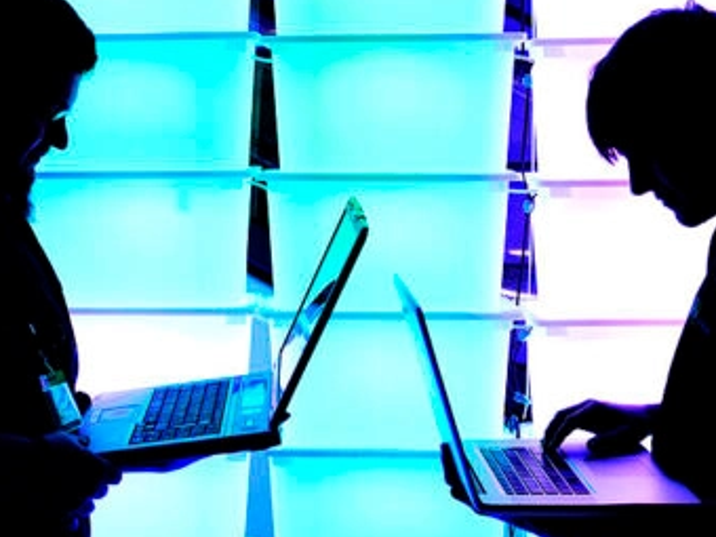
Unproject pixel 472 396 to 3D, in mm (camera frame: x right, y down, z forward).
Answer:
(161, 181, 1545)

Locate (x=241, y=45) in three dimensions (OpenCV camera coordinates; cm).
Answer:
(-16, -31, 149)

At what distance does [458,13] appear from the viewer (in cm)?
150

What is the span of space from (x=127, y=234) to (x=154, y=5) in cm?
32

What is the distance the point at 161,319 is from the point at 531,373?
0.52m

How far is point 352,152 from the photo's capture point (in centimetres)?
151

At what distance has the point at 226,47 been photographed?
148cm

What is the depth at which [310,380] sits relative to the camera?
152cm

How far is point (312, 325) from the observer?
1015mm

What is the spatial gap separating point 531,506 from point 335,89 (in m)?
0.75

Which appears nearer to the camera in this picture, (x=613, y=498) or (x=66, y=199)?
(x=613, y=498)

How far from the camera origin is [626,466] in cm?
106

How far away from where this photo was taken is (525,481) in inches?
40.6

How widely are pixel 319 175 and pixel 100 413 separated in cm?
49

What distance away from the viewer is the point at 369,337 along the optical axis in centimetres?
152

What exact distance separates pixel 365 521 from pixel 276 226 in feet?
1.43

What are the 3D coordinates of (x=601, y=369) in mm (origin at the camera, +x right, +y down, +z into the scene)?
(328, 136, 1494)

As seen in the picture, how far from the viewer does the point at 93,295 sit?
59.4 inches

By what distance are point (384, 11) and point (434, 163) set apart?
0.72ft

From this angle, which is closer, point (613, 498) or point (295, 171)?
point (613, 498)

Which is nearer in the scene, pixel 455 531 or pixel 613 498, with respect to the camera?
pixel 613 498
